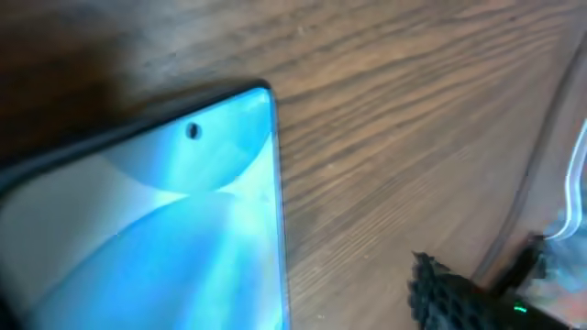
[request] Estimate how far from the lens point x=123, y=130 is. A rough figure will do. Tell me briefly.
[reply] Point x=123, y=130 has a depth from the camera of 0.08 m.
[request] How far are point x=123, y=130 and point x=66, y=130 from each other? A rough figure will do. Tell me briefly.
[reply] Point x=123, y=130 and point x=66, y=130 are 0.01 m apart.
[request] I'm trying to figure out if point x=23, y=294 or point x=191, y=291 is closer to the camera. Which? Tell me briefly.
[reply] Checking point x=23, y=294 against point x=191, y=291, the one with less depth is point x=23, y=294.
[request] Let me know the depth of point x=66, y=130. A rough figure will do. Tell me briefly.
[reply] The depth of point x=66, y=130 is 0.07 m.
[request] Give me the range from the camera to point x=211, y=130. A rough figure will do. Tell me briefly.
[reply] From where the picture was taken, point x=211, y=130 is about 0.09 m away.
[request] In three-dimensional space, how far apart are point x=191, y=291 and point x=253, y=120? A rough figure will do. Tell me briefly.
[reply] Going straight from point x=191, y=291 to point x=253, y=120 covers 0.06 m.
